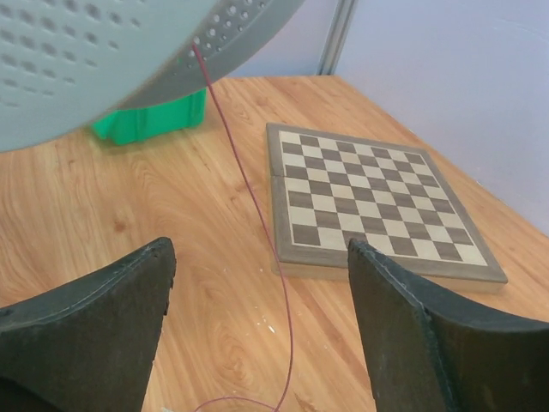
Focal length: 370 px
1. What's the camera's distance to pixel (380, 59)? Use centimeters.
Maybe 78.0 centimeters.
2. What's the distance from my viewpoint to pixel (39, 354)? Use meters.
Maybe 0.064 meters.
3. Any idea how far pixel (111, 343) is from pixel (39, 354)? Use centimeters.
Straight line: 2.8 centimeters.
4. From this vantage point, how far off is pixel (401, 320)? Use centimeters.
8.6 centimeters from the camera.
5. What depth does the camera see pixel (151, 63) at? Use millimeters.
It's roughly 64 millimeters from the lens.
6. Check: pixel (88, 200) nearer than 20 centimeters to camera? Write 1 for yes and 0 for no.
0
